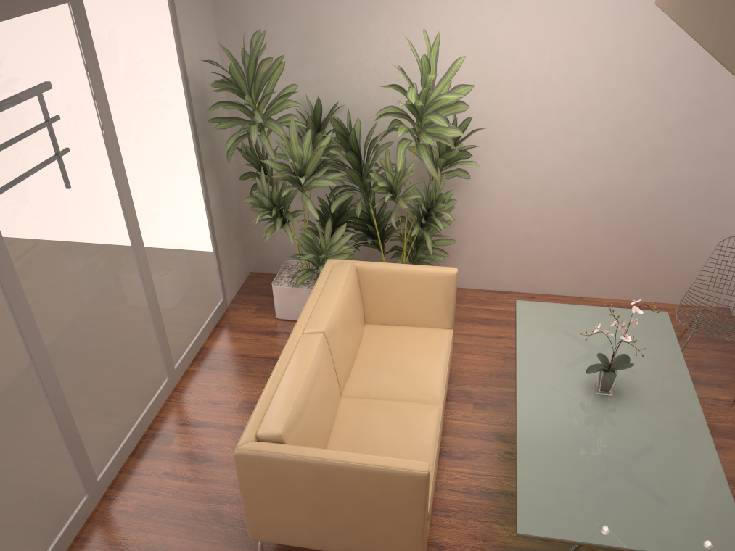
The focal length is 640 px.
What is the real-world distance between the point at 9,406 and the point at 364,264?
2193mm

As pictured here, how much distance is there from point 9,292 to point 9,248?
0.62 feet

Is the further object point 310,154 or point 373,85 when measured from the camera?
point 373,85

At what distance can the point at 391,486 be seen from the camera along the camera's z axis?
2.67m

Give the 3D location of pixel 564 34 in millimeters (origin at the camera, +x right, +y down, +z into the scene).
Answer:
(1280, -1559, 4348)

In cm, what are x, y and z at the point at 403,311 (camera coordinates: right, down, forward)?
(24, 24, 422)

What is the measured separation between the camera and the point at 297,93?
16.0 feet

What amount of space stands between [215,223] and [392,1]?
1991 millimetres

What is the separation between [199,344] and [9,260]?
81.1 inches

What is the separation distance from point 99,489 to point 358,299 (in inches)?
74.0

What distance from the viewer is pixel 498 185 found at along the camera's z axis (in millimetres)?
4927

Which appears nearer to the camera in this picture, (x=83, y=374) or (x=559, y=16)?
(x=83, y=374)

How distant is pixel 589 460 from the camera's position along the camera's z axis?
9.71ft

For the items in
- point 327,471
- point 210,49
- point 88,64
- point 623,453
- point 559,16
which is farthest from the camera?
point 210,49

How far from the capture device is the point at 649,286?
201 inches

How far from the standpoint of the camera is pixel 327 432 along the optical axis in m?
3.27

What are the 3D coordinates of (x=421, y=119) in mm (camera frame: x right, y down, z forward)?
(333, -945, 4029)

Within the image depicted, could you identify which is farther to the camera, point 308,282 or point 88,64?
point 308,282

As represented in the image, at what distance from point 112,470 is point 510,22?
3.76 meters

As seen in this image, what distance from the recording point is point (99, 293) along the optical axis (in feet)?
11.3

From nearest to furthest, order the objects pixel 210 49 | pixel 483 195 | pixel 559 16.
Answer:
pixel 559 16
pixel 210 49
pixel 483 195

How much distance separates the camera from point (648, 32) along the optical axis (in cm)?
425

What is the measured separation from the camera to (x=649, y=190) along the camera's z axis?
4.73 meters
